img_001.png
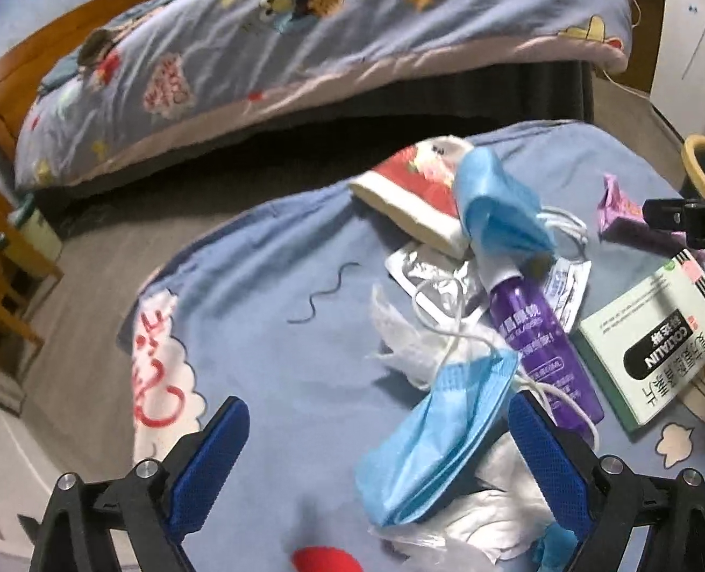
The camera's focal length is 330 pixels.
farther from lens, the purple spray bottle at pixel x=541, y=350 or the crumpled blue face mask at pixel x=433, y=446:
The purple spray bottle.
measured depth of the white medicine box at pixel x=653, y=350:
12.6 cm.
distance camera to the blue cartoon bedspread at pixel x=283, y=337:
20.5 cm.
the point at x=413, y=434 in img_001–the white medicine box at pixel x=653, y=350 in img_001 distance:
14.8 cm.
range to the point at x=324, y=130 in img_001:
81.7 cm.
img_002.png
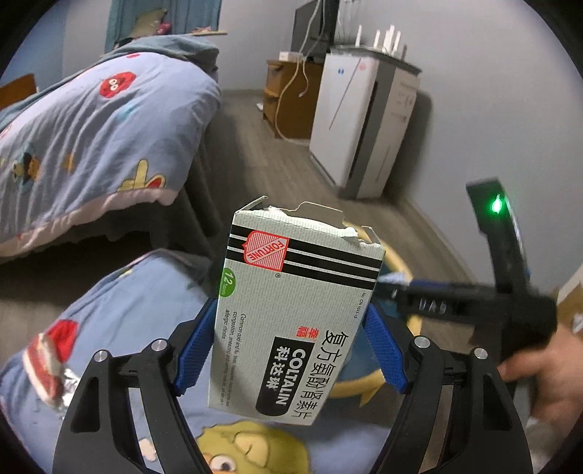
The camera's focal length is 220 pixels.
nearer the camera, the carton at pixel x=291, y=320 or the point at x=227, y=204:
The carton at pixel x=291, y=320.
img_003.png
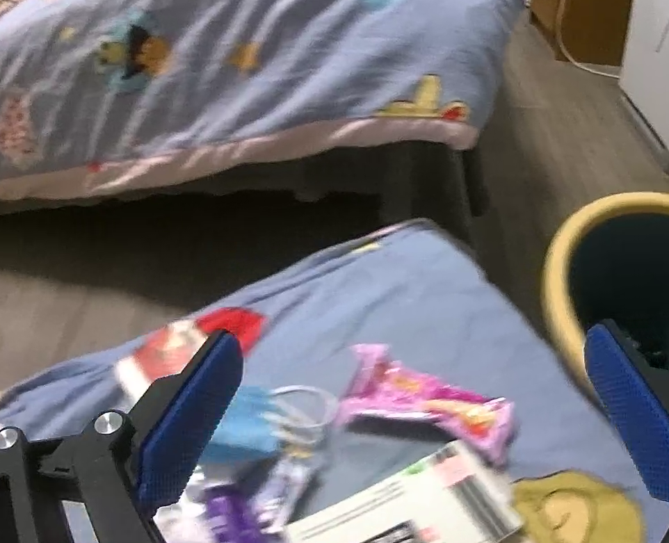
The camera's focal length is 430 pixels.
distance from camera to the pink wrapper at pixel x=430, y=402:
27.6 cm.
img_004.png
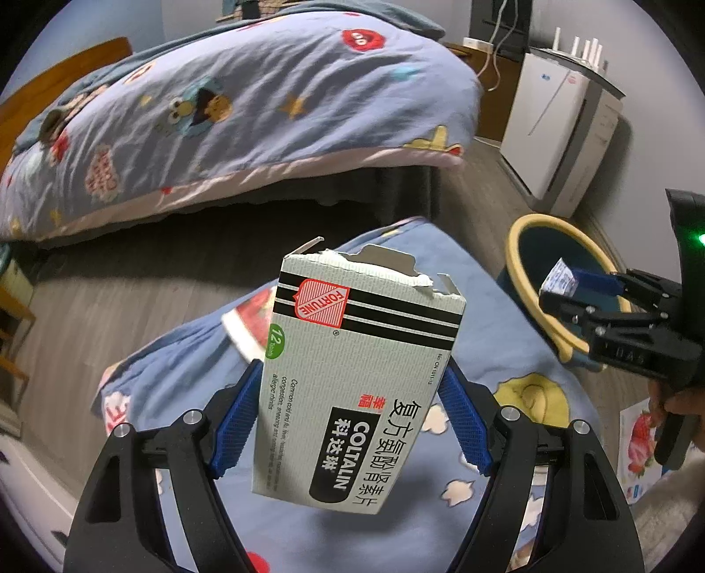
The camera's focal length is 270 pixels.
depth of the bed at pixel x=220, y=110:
36.7 cm.
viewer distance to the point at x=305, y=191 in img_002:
89.4 cm.
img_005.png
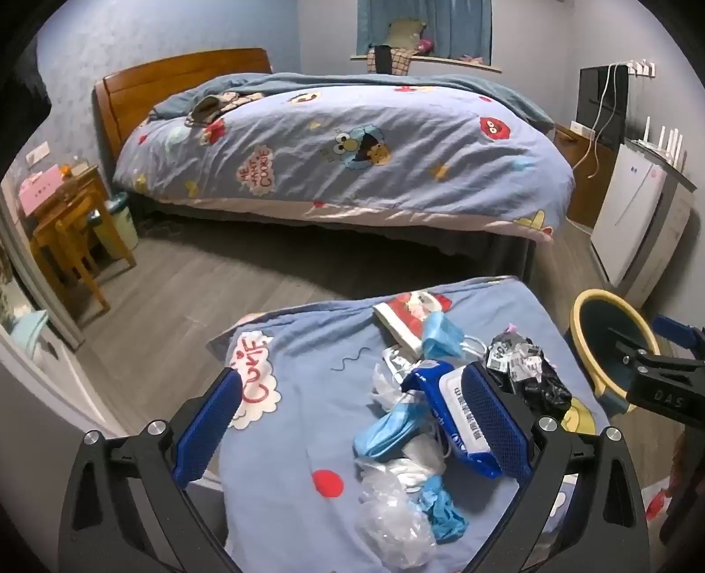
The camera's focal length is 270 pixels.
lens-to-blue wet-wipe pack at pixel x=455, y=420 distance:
22.4 cm.
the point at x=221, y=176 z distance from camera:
80.2 cm.
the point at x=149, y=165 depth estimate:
94.4 cm.
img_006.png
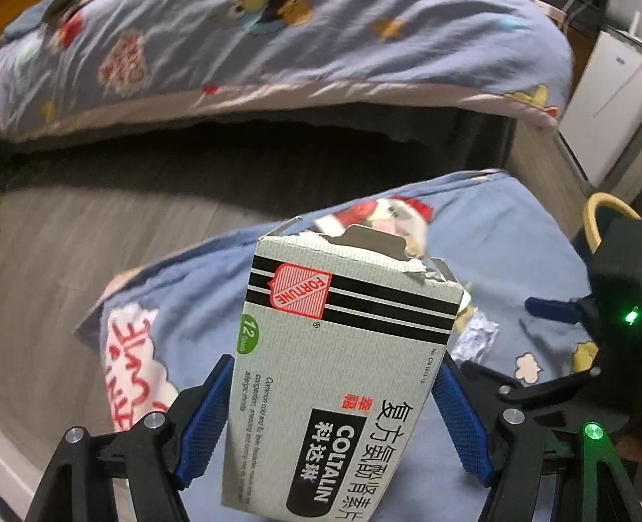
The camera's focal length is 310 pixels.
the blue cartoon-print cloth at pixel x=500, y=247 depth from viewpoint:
29.0 cm.
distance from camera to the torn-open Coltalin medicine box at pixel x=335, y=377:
9.1 cm.
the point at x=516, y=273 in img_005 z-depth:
60.0 cm.
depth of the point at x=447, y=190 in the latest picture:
32.5 cm.
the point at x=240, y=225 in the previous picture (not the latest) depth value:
110.0 cm.
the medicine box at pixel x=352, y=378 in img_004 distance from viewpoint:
9.3 cm.
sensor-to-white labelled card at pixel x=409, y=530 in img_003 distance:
21.8 cm.
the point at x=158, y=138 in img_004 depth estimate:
38.1 cm.
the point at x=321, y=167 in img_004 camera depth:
38.6 cm.
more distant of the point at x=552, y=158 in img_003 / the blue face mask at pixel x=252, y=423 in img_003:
The point at x=552, y=158 in img_003.
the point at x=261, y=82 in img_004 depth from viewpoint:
34.2 cm.
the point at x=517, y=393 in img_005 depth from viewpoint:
24.4 cm.
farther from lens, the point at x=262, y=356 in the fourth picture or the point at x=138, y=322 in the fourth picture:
The point at x=138, y=322 in the fourth picture.
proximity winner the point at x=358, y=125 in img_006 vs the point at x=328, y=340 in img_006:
The point at x=328, y=340 in img_006.
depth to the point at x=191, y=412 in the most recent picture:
7.4 cm.
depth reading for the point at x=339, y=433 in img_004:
9.5 cm.
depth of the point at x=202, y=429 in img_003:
9.3 cm.
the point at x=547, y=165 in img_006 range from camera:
80.3 cm.
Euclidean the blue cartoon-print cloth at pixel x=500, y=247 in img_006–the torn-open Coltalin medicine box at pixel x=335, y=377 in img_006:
27.9 cm.
